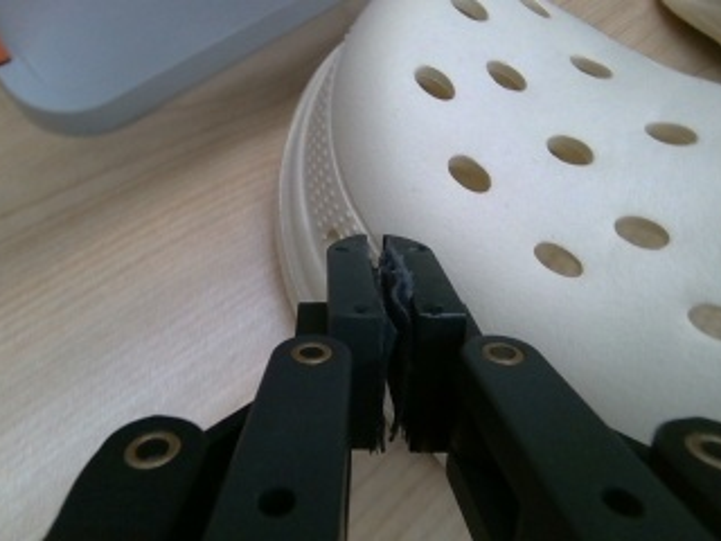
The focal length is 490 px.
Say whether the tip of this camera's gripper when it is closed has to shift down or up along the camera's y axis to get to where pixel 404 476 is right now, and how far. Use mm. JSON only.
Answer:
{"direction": "down", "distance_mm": 49}

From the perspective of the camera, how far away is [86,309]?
0.442 feet

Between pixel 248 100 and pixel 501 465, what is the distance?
0.152 m

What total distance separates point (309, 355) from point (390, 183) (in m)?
0.062

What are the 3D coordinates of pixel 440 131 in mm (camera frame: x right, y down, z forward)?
(21, -38, 134)

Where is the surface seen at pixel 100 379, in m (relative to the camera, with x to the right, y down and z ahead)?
(-0.071, 0.030, 0.129)

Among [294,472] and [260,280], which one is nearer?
[294,472]

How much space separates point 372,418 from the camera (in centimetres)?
8.3

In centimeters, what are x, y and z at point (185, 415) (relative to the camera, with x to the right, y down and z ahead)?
(-4.8, 4.0, 13.0)

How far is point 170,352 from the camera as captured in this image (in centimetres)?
13.5

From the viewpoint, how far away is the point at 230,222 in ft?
0.505

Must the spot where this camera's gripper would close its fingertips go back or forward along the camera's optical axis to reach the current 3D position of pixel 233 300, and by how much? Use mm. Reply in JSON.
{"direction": "forward", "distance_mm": 30}

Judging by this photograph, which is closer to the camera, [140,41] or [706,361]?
[706,361]

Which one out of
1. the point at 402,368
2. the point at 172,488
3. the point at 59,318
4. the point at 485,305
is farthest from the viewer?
the point at 59,318

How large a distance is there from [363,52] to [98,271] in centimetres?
10.3

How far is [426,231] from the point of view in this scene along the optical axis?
0.386 ft

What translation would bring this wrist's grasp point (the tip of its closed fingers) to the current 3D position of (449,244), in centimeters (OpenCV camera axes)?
(1.9, -1.4, 0.2)

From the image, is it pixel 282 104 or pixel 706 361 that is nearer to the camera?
pixel 706 361

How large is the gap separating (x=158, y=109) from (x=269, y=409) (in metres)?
0.139

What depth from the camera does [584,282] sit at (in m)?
0.114

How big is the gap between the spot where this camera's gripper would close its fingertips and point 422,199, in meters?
0.029

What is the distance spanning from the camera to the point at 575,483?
5.2cm

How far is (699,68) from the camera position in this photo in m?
0.226

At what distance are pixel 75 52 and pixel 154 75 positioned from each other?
0.028 meters

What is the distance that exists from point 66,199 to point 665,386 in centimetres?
16.5

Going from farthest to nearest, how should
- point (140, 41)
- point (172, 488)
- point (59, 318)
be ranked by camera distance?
point (140, 41) > point (59, 318) > point (172, 488)

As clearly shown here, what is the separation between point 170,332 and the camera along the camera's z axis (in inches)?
5.39
